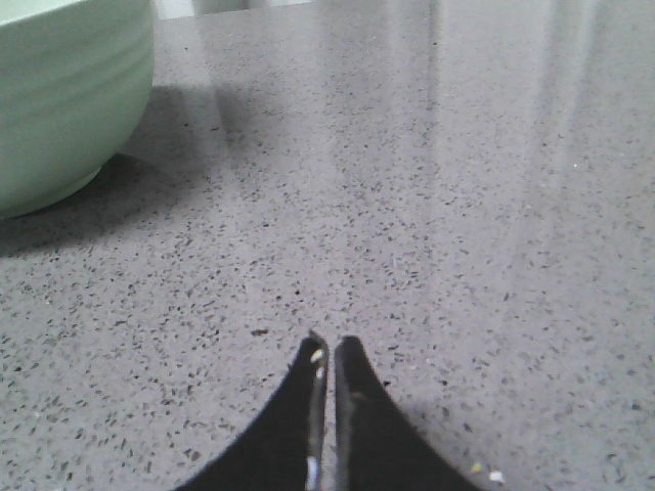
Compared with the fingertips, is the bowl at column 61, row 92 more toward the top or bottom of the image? Top.
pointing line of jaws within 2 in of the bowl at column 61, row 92 No.
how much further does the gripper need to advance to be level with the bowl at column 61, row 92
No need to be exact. Around 4 in.
